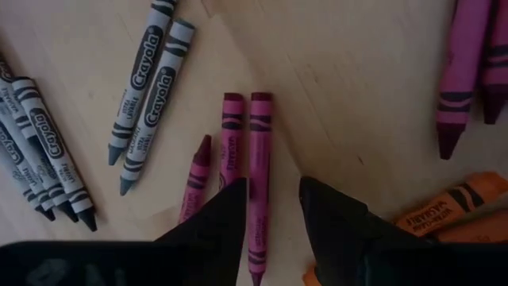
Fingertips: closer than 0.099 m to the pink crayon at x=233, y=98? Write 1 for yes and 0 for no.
1
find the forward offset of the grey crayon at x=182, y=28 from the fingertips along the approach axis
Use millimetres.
16 mm
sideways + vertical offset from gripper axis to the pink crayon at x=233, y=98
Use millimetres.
Left 19 mm / up 37 mm
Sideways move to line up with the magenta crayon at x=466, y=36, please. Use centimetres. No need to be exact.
Right 6 cm
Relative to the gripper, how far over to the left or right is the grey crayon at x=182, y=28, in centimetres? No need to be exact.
Left 4 cm
